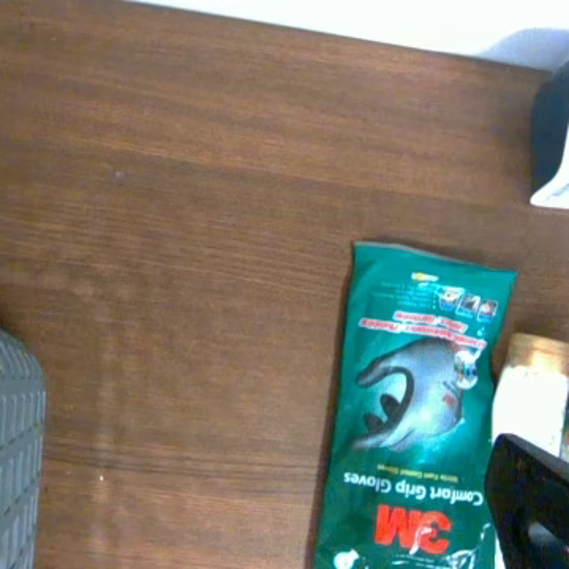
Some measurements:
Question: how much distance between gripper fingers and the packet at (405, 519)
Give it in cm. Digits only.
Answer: 36.8

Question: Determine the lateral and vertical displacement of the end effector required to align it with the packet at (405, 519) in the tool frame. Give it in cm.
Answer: right 13.3 / down 27.1

